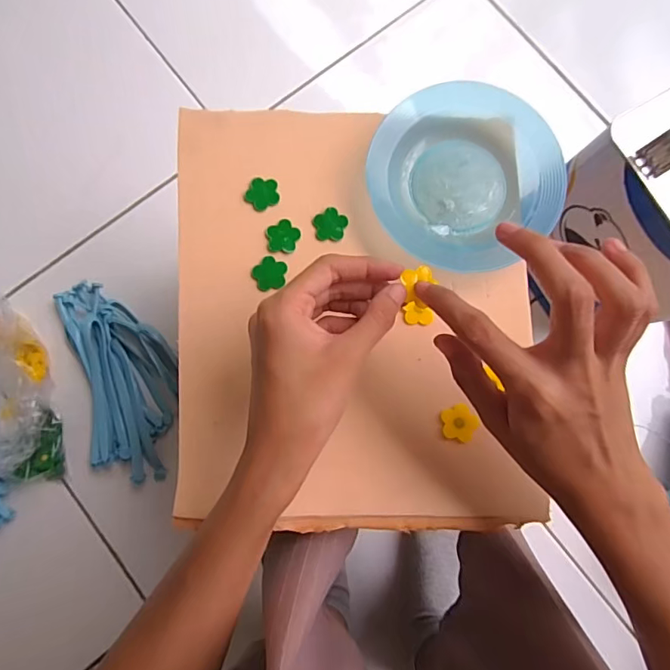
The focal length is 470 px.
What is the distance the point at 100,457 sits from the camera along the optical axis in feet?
1.70

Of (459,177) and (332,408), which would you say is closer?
(332,408)

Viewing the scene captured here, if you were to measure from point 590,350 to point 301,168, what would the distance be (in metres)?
0.21

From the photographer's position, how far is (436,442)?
31.4cm

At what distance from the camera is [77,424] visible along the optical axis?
0.54 meters

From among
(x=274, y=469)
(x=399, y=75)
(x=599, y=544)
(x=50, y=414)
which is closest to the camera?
(x=274, y=469)

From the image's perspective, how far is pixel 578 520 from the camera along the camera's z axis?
25.3 centimetres

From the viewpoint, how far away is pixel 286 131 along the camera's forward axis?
1.053 ft

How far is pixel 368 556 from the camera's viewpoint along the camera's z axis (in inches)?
21.38

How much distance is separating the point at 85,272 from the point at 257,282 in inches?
13.46

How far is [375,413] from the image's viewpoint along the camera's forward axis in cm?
31.5

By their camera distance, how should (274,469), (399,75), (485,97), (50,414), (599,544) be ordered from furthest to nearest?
1. (399,75)
2. (50,414)
3. (485,97)
4. (599,544)
5. (274,469)

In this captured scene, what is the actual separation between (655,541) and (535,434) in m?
0.08

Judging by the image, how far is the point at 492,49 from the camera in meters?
0.65

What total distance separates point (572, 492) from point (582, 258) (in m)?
0.12

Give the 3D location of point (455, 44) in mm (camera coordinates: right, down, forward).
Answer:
(173, -421, 653)

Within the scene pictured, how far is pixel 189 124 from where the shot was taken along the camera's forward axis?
317 millimetres

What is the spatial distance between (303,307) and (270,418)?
0.191 ft

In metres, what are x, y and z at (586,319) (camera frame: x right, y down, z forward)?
(0.108, -0.007, 0.206)

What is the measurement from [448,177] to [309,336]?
169 mm

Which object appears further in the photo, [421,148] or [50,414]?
[50,414]

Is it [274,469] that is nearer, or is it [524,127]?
[274,469]

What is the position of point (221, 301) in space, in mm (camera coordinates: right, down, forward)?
(-79, -24, 319)
